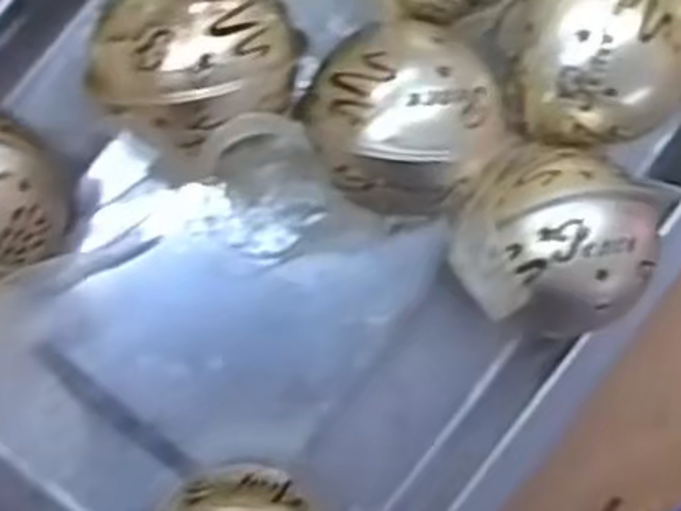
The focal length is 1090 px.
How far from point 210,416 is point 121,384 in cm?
2.8

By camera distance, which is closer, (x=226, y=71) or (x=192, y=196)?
(x=226, y=71)

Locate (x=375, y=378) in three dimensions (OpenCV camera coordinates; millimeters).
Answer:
(11, 38, 335)

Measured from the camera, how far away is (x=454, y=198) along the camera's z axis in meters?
0.293

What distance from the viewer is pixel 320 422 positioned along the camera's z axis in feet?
1.097

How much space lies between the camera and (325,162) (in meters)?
0.295

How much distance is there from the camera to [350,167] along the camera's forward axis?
291mm

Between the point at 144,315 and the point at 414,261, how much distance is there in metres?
0.083

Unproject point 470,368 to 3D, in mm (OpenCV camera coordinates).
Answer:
(40, 35, 338)

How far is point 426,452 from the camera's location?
1.104 ft

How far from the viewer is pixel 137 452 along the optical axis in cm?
33.1

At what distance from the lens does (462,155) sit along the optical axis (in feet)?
0.943

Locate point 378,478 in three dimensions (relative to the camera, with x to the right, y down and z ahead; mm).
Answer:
(12, 68, 334)

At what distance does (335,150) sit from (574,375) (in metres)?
0.104

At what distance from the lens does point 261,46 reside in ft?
0.918

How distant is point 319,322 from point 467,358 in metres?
0.047

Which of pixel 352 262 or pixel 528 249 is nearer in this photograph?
pixel 528 249

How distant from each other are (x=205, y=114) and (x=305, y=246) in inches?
2.58

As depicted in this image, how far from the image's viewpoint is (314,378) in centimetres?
33.5

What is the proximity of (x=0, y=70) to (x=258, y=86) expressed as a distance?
0.276 feet
